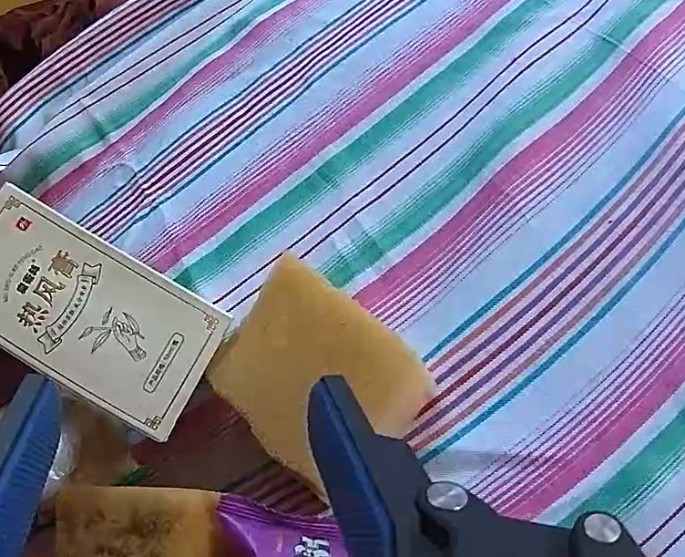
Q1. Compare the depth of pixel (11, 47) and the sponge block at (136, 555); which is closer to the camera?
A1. Pixel (11, 47) and the sponge block at (136, 555) differ in depth, and the closer of them is the sponge block at (136, 555).

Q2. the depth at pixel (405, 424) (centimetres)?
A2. From where the picture was taken, pixel (405, 424) is about 19.0 cm away.

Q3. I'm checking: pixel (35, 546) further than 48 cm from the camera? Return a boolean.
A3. False

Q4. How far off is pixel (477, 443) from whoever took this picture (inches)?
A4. Relative to the camera, pixel (477, 443) sits at a depth of 7.2 in.

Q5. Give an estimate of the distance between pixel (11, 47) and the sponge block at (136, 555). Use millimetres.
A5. As the crow flies, pixel (11, 47) to the sponge block at (136, 555) is 534 mm.

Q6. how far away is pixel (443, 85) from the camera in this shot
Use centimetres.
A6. The distance from the camera to pixel (443, 85) is 25.5 cm.

